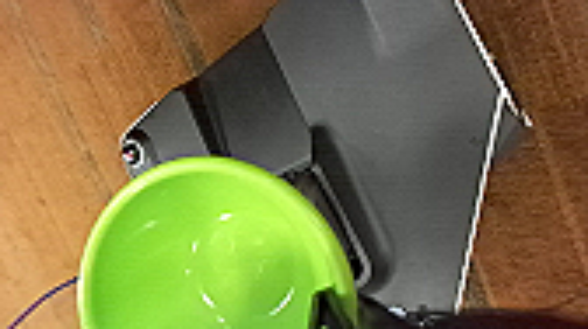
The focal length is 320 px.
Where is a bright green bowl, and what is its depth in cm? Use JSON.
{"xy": [211, 253], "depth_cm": 16.2}
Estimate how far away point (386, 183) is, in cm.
40.4
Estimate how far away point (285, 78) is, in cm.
45.4
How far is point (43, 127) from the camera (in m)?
1.205
